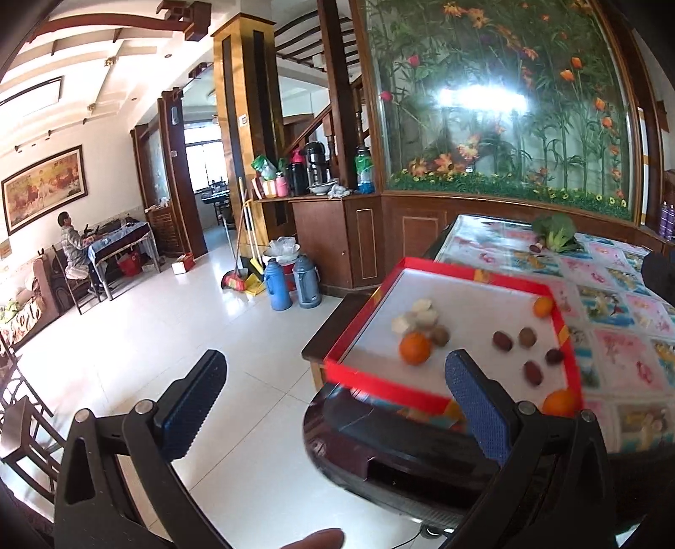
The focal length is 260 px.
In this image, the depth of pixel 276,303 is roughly 176 cm.
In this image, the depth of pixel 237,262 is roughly 225 cm.
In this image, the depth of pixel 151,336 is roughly 159 cm.
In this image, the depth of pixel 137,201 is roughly 343 cm.
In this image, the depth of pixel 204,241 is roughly 327 cm.
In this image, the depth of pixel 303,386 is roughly 115 cm.
